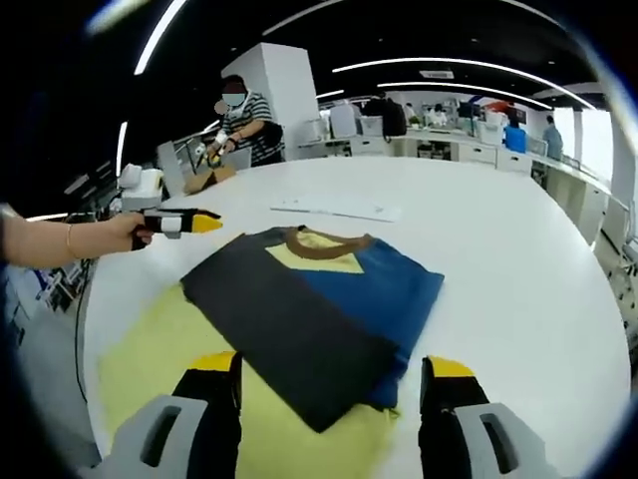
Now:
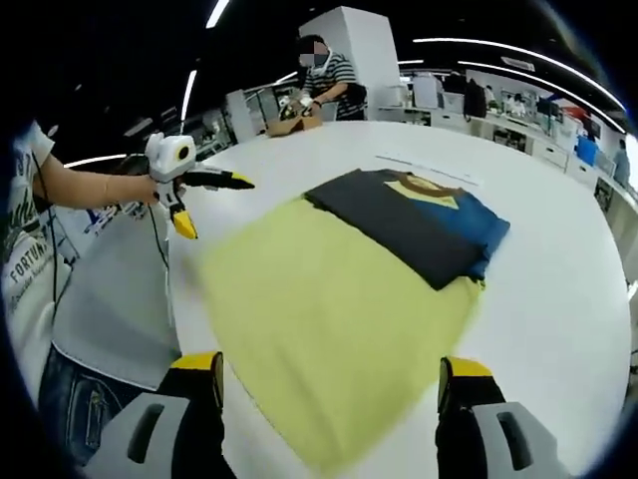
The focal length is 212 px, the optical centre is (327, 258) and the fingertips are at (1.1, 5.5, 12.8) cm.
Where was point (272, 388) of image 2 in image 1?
out of view
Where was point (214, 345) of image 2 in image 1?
out of view
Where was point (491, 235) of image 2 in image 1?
[412, 313]
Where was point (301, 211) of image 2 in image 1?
[173, 308]
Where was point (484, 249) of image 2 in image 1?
[397, 350]
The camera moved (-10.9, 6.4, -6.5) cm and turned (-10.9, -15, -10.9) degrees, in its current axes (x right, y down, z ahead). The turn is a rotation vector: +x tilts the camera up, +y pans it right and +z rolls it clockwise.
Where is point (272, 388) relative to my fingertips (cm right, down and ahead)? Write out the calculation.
Same point in image 1: out of view, so can't triangulate
Estimated depth ≈ 14.9 cm
Right of the camera ≈ -4.6 cm
Down from the camera ≈ 10.9 cm
Offset = (right, down, depth) - fingertips = (-4.6, 10.9, 14.9) - (1.1, 5.5, 12.8) = (-5.7, 5.4, 2.1) cm
Would the fingertips close on that exact spot? no
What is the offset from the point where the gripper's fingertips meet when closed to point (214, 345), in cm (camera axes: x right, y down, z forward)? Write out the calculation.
Same point in image 1: out of view, so can't triangulate
Estimated depth ≈ 19.2 cm
Right of the camera ≈ -12.2 cm
Down from the camera ≈ 9.5 cm
Offset = (right, down, depth) - fingertips = (-12.2, 9.5, 19.2) - (1.1, 5.5, 12.8) = (-13.3, 4.0, 6.4) cm
Would the fingertips close on that exact spot? no
